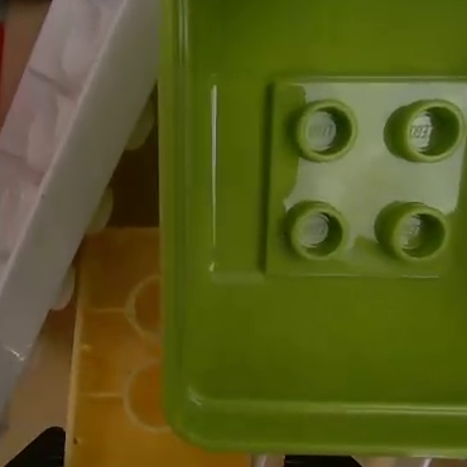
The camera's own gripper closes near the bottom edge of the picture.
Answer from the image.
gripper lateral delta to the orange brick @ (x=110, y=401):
left 12 millimetres
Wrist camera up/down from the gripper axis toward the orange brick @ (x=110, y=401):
up
